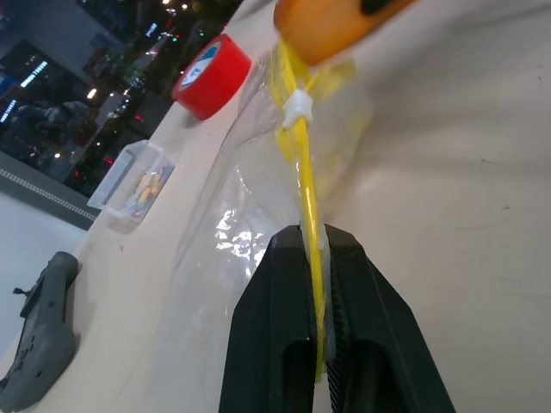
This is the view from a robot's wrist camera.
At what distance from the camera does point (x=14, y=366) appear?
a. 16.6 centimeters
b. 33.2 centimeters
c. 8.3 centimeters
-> b.
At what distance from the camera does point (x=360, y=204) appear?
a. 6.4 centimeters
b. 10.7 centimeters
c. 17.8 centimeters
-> c.
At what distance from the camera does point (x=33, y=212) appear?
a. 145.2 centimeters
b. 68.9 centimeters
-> b.
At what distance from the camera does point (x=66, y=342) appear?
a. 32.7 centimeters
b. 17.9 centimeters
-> a.
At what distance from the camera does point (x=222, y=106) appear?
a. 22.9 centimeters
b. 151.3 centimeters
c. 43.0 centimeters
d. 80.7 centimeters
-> c.
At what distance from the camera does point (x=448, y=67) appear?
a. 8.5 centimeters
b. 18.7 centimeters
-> b.
